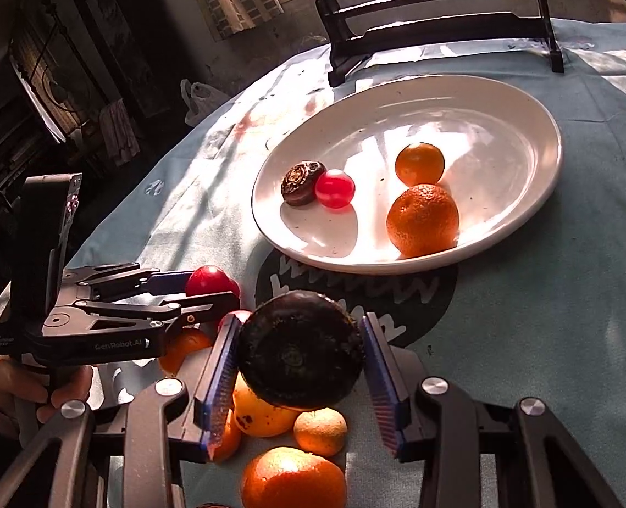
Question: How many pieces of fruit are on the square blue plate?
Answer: The plate is not square and blue; it is round and white, with four items on it.

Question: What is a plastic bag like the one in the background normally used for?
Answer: It is normally used for carrying or holding things such as shopping.

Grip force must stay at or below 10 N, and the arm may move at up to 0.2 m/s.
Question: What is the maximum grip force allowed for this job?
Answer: 10 N

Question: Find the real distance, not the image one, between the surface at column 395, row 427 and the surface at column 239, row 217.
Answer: It comes to 10.8 inches.

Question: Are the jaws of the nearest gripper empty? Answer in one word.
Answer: No

